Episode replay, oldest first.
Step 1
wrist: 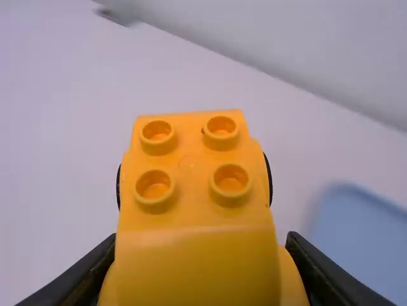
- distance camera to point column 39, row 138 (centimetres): 23.8
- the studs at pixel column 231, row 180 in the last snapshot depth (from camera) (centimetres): 7.3
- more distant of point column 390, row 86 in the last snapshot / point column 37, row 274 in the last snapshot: point column 390, row 86 in the last snapshot
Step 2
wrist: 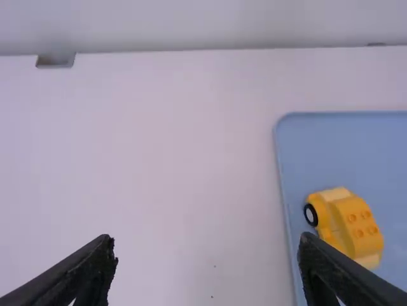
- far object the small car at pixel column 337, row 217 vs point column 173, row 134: point column 173, row 134
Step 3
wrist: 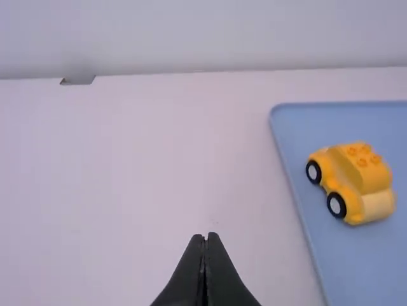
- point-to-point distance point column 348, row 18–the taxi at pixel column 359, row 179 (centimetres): 38.6
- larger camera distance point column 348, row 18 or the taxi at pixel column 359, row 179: point column 348, row 18
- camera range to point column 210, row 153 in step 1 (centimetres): 7.9
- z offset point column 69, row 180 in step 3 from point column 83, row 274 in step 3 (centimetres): 8.1
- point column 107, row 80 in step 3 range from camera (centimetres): 50.4
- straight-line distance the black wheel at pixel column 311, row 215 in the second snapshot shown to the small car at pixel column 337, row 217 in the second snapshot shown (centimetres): 3.6
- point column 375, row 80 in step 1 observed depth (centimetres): 32.1
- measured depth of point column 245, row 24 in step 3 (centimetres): 48.1
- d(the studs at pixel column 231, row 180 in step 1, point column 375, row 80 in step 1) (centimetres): 34.4
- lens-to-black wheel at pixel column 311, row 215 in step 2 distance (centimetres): 30.6
